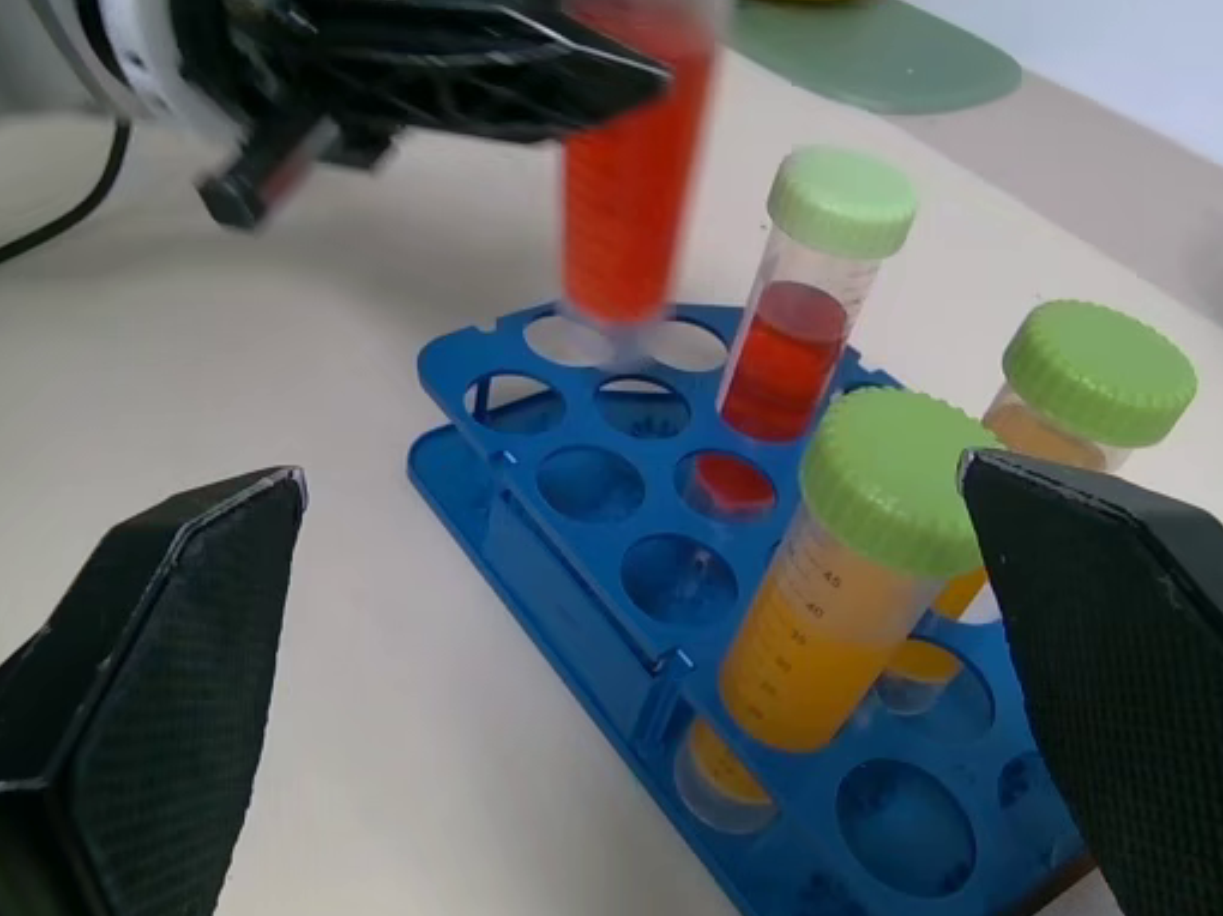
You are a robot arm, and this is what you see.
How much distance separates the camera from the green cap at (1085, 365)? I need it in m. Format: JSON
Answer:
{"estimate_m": 0.184}
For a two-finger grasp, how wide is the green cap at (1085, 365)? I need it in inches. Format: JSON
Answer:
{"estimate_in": 1.3}
